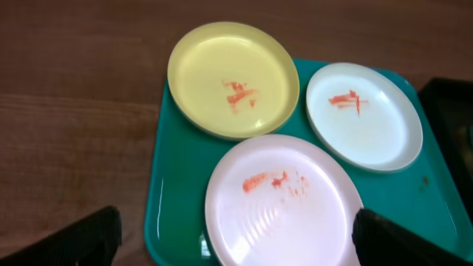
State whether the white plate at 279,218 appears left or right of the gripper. Right.
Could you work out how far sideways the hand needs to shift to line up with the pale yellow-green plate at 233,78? Left: 0.5cm.
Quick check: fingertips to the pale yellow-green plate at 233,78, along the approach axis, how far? 27.6cm.
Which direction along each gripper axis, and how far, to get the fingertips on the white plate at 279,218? Right: 5.0cm, then down: 14.0cm, then forward: 13.8cm.
